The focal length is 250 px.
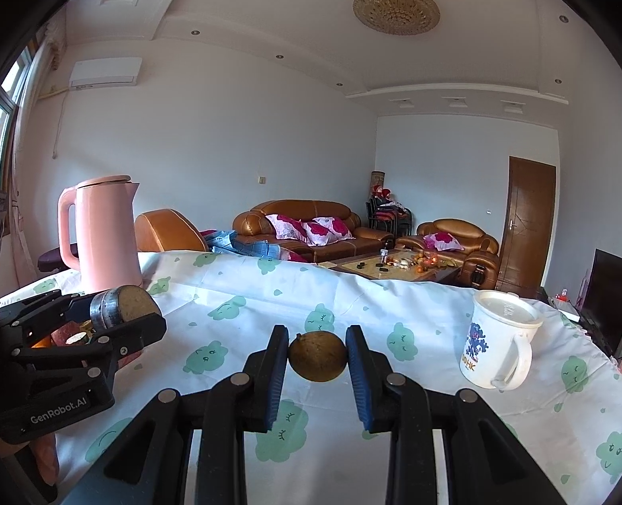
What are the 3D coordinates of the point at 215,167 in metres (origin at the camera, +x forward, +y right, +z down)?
(2.493, -1.075, -0.972)

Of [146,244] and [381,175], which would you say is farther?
[381,175]

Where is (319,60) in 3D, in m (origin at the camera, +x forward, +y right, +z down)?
(2.559, 0.100, -2.623)

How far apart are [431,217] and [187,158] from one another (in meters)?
3.79

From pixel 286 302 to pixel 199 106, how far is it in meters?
2.75

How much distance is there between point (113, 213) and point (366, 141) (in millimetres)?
4630

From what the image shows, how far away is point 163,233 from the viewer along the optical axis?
1.22 meters

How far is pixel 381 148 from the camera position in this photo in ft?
14.43

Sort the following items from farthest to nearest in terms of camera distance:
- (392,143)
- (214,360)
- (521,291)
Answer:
(392,143), (521,291), (214,360)

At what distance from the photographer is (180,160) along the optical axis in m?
2.19

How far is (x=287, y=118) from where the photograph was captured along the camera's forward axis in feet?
9.84

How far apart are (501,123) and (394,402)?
4.67 metres

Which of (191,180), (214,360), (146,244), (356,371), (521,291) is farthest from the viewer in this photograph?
(521,291)

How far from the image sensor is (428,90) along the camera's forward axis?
9.119 ft

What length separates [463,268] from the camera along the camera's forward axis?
2.58m

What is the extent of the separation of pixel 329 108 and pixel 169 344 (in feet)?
13.35

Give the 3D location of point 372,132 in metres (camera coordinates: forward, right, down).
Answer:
(4.296, 1.181, -2.382)

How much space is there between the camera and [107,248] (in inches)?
12.55

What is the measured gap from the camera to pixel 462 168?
336.2 cm

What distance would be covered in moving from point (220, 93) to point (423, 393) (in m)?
3.12

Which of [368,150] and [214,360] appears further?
[368,150]

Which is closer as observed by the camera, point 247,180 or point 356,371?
point 356,371

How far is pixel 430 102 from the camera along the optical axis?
314.4cm
